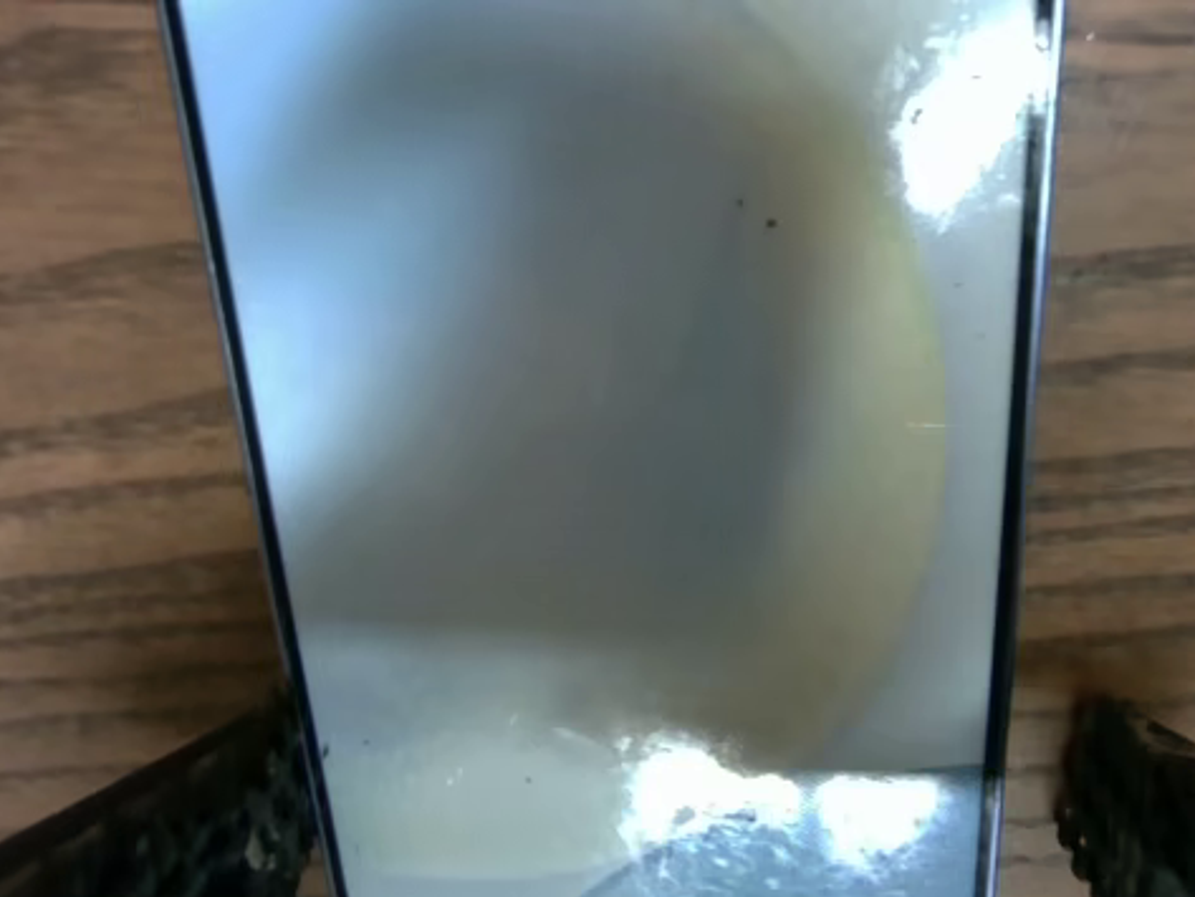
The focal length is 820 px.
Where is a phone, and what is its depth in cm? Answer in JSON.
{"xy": [627, 236], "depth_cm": 7.8}
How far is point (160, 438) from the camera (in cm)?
8.8
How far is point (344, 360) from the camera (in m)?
0.083
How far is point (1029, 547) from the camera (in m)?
0.089
